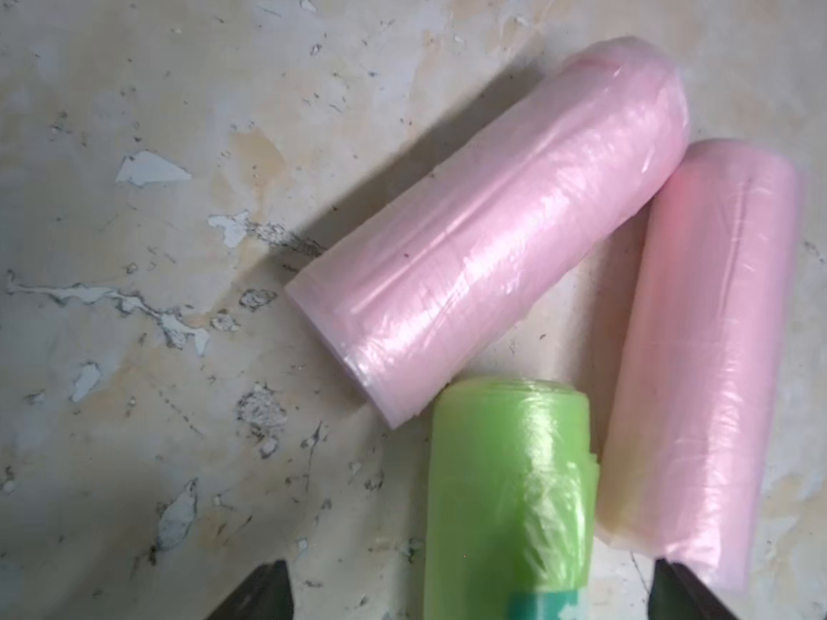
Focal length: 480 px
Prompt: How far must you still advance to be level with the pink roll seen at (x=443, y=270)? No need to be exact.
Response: 6 centimeters or so.

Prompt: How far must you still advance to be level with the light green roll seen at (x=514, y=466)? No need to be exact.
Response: 4 centimeters or so.

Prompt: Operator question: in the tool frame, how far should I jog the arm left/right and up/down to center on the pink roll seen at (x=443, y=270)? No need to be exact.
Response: The gripper should go 1 centimeter left and 4 centimeters up.

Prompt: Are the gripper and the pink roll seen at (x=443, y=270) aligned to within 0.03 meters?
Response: no

